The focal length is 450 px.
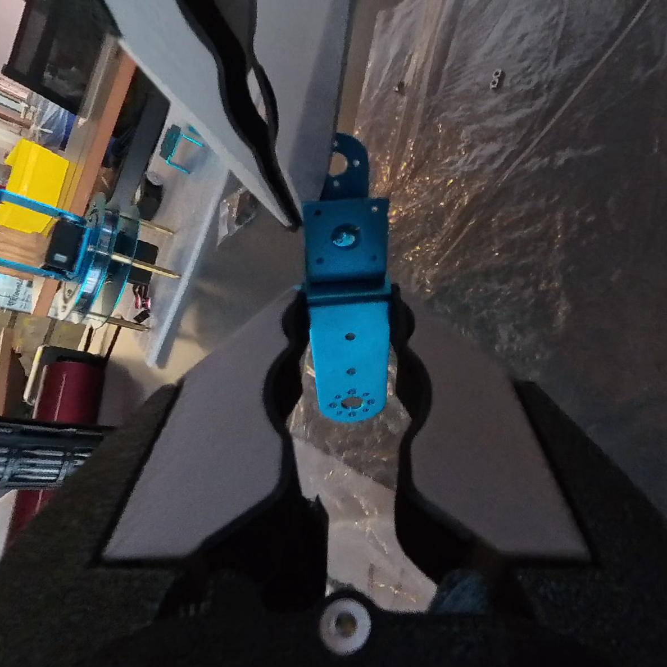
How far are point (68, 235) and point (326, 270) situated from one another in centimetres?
35.1

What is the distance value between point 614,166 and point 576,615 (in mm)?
138

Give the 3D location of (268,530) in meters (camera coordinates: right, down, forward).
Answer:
(-0.010, 0.030, 0.070)

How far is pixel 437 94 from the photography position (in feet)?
0.71

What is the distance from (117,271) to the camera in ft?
1.27

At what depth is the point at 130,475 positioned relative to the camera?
2.97 inches

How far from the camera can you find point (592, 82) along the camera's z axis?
0.15 meters

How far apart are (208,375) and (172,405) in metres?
0.01

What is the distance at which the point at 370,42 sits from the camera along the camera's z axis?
0.897ft

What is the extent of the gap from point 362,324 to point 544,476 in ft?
0.24

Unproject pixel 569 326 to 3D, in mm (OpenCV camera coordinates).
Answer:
(76, -2, 142)

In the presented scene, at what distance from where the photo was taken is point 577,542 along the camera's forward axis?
6.3 centimetres

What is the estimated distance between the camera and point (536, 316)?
0.495 feet

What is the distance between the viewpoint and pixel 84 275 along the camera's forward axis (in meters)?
0.38

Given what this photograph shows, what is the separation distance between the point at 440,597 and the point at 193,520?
0.119 ft

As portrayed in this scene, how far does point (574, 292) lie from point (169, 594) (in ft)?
0.45

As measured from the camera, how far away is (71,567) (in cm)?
6.2

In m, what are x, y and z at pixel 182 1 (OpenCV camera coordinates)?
(-0.035, -0.077, 0.107)
